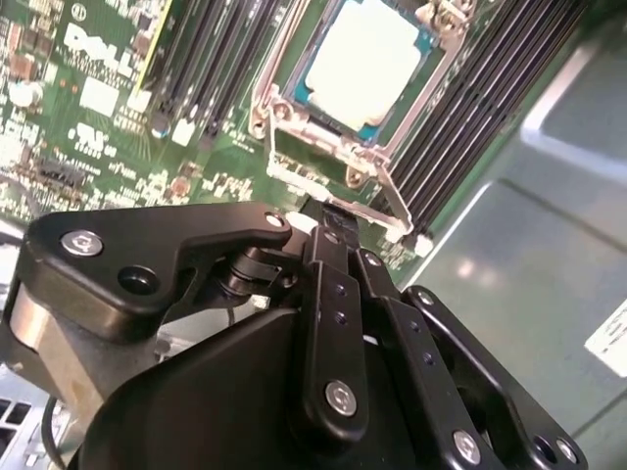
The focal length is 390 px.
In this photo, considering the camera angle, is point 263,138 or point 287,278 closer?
point 287,278

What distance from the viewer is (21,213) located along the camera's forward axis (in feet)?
0.606

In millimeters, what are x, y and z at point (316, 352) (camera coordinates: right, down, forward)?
(1, 22, 71)

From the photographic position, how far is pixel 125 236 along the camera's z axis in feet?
0.250

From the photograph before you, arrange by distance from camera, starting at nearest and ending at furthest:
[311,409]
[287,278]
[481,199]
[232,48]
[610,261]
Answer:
[311,409] → [287,278] → [610,261] → [232,48] → [481,199]

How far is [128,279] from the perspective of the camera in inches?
2.72

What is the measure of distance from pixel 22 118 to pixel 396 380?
18.5cm

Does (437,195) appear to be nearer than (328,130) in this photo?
No

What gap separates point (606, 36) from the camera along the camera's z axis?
18.0 centimetres

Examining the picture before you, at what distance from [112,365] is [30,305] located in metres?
0.018

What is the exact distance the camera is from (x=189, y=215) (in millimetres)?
94

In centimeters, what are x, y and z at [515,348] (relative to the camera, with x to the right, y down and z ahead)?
(8.3, 4.7, 15.7)

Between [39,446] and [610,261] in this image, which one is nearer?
[610,261]

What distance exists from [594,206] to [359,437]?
0.145m

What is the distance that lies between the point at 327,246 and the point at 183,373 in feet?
0.213

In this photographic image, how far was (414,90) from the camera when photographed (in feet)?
0.604

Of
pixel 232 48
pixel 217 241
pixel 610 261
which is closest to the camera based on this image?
pixel 217 241

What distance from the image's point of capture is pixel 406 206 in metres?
0.211

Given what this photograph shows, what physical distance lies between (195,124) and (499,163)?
0.508 ft

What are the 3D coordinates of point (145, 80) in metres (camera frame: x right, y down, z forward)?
(-0.066, -0.061, 0.152)

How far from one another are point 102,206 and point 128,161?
28 mm

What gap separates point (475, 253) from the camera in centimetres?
19.7

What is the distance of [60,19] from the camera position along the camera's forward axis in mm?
152
